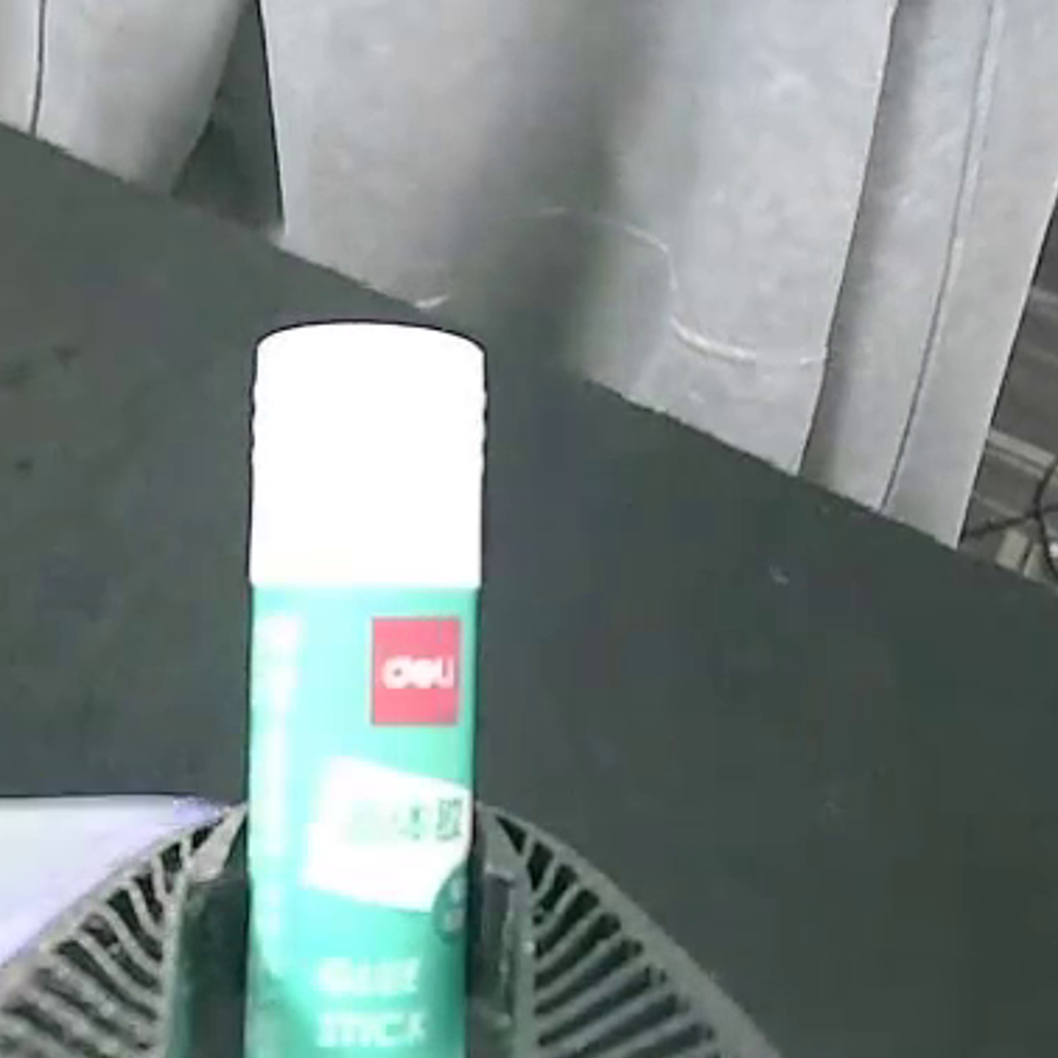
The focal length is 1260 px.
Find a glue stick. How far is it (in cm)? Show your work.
Pixel: (365, 533)
Endpoints: (247, 816), (470, 821)
Span in pixels = √((470 − 247)² + (821 − 816)²) = 223 px
Physical span ≈ 2.2 cm
Depth = focal length × physical span / span in pixels = 1260 × 2.2 / 223 = 12.4 cm
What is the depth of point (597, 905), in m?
0.116
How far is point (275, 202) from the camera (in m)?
0.718
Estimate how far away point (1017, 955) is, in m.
0.347
